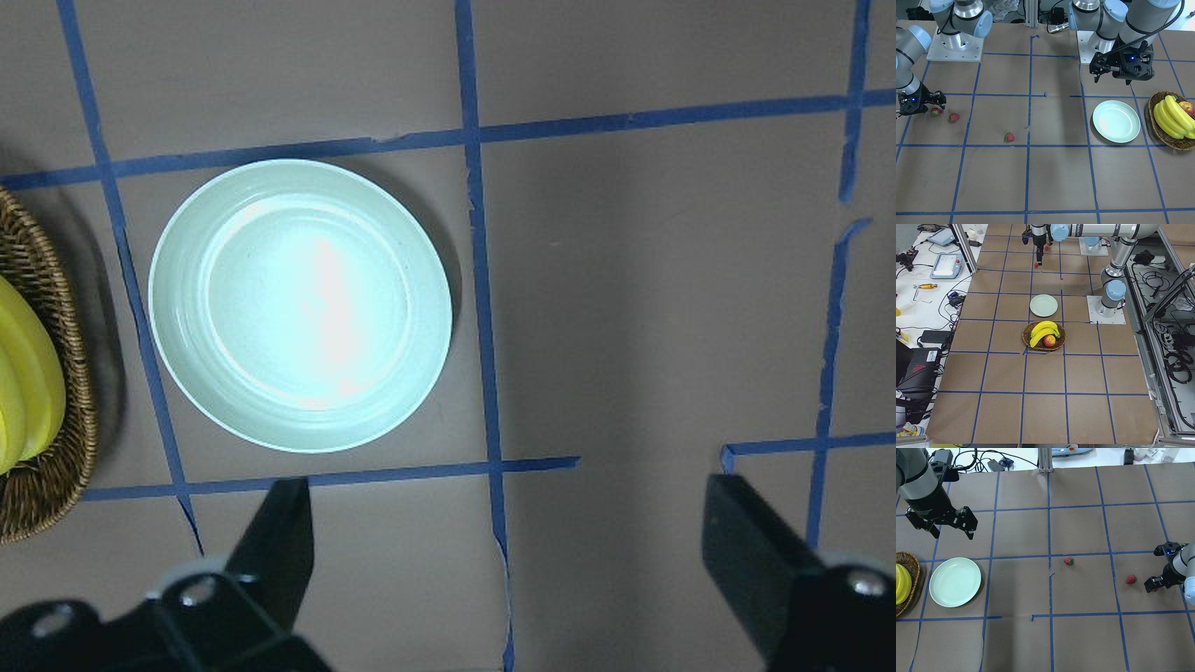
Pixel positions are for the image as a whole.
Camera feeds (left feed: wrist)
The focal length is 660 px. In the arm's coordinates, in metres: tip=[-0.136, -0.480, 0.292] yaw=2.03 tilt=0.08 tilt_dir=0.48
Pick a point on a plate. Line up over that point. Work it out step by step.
Plate: pixel (298, 301)
Going straight down, the gripper lands at: (485, 268)
Error right in the picture ≈ -0.126 m
Error up in the picture ≈ -0.020 m
Picture right, in the arm's axes = (cos(yaw), sin(yaw)) = (cos(2.03), sin(2.03)) = (-0.443, 0.896)
Picture up, in the arm's axes = (-sin(yaw), cos(yaw)) = (-0.896, -0.443)
Move = error right · picture right + error up · picture up = -0.126 · (-0.443, 0.896) + (-0.020) · (-0.896, -0.443) = (0.074, -0.104) m
Goal = tip + move = (-0.136, -0.480) + (0.074, -0.104) = (-0.062, -0.584) m
Length of the move = √(0.074² + (-0.104)²) = 0.128 m
Lined up already (within 0.02 m)? 0.128 ≥ 0.02, so no
